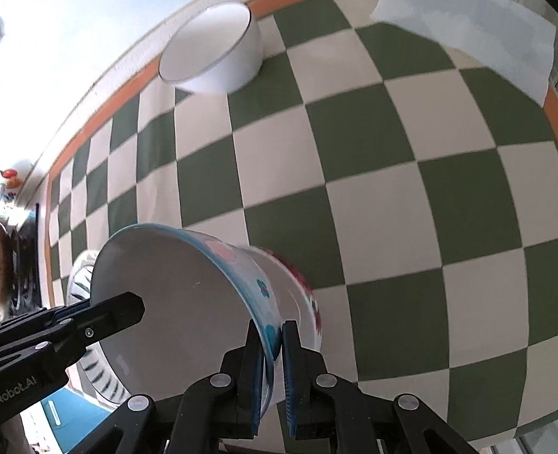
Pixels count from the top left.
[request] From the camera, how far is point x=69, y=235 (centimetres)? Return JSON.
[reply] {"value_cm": 39.0}
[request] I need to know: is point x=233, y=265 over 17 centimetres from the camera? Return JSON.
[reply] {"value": false}
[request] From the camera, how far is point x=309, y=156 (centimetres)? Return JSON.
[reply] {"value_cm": 21.8}
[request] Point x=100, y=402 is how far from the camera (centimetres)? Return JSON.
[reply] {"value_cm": 32.4}
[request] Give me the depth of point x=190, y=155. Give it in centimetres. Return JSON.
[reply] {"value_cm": 27.2}
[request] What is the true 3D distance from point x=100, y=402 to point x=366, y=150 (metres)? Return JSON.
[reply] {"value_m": 0.554}
